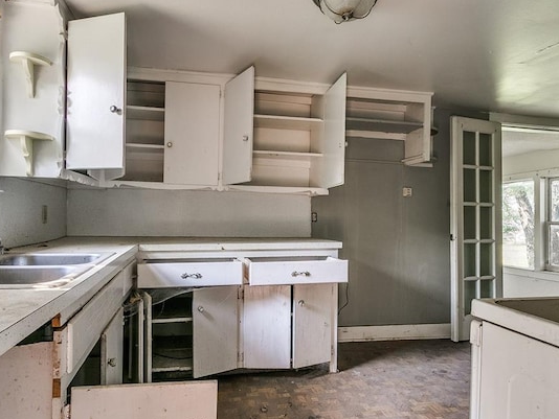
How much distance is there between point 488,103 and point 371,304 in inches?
77.8

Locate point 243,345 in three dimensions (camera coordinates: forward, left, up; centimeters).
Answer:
(204, 22, -83)

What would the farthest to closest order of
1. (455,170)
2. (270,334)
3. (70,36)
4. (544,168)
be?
(544,168), (455,170), (270,334), (70,36)

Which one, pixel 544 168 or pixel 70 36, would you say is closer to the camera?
pixel 70 36

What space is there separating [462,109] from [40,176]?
3285 millimetres

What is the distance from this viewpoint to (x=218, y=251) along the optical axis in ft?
6.61

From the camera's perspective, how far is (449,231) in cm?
313

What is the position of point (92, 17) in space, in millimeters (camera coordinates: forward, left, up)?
(1694, 932, 955)

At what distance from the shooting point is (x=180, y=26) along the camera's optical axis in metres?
1.81

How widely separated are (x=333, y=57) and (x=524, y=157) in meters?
4.22

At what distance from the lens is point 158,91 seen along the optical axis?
2.52 meters

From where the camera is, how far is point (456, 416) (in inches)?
70.4

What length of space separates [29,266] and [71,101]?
87 centimetres

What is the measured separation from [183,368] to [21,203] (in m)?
1.23

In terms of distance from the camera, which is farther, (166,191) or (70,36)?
(166,191)

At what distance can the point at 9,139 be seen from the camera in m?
1.43

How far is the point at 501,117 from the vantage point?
10.8ft

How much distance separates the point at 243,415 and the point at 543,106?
3.41m

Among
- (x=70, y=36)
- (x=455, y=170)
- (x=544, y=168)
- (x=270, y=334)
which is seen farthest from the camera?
(x=544, y=168)

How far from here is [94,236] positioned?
2328mm

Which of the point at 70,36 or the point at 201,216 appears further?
the point at 201,216

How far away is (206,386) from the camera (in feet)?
2.88

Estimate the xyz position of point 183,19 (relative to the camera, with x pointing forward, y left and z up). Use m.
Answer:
(1.75, 0.49, 0.96)
